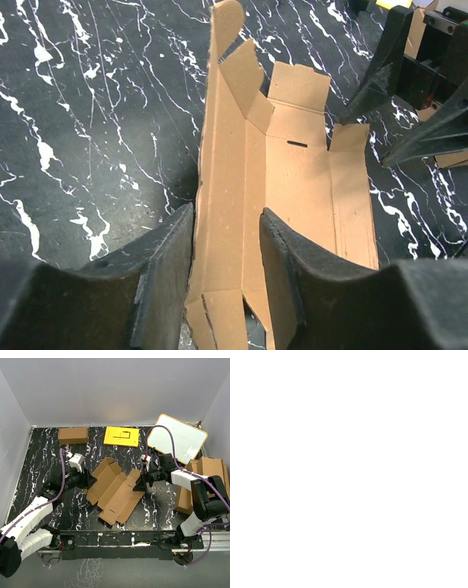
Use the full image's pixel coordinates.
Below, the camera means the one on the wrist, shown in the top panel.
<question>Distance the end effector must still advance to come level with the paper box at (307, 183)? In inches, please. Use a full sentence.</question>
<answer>Measured along the approach axis, the fingertips are short of the paper box at (307, 183) by 5.4 inches.</answer>
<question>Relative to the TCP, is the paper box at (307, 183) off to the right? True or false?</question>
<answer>True.</answer>
